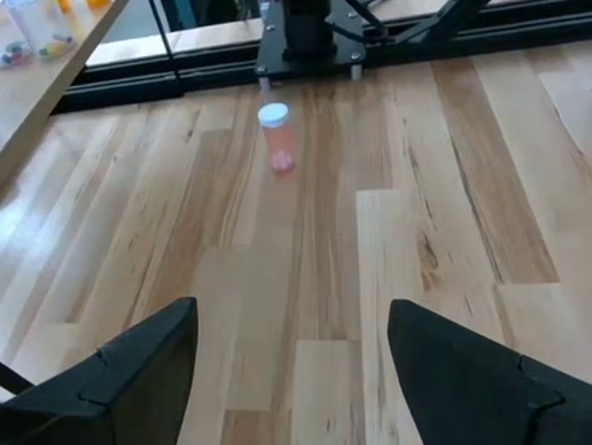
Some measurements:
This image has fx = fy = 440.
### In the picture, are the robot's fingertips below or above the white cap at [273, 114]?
below

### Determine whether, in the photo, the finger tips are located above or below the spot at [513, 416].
above

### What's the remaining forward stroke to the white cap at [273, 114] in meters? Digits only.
0.290

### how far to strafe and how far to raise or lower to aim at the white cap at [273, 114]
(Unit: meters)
left: 0.002, then up: 0.034

